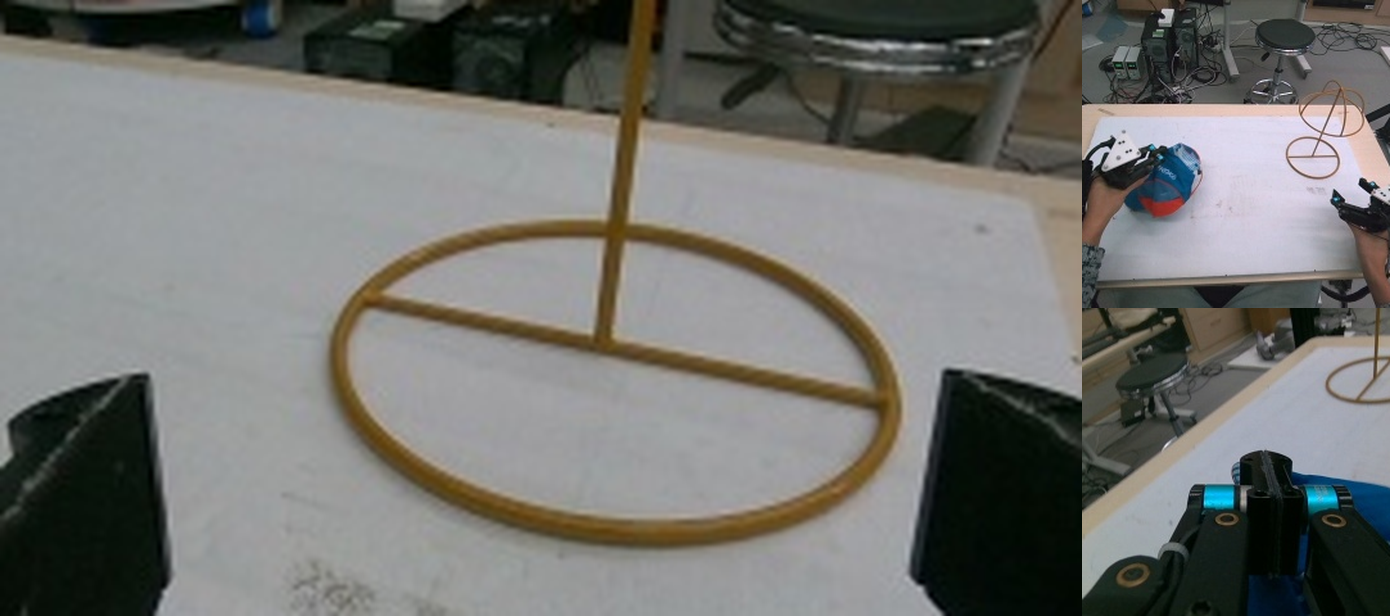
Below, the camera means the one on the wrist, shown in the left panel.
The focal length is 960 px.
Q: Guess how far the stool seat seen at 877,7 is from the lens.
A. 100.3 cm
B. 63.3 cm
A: A. 100.3 cm
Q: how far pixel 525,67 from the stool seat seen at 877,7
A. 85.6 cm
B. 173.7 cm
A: A. 85.6 cm
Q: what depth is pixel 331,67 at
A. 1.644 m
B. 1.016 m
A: A. 1.644 m
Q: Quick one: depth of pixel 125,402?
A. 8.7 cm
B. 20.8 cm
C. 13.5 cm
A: A. 8.7 cm
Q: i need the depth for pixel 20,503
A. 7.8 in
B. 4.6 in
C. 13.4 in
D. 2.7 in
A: D. 2.7 in
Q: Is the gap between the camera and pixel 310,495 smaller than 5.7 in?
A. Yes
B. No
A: B. No
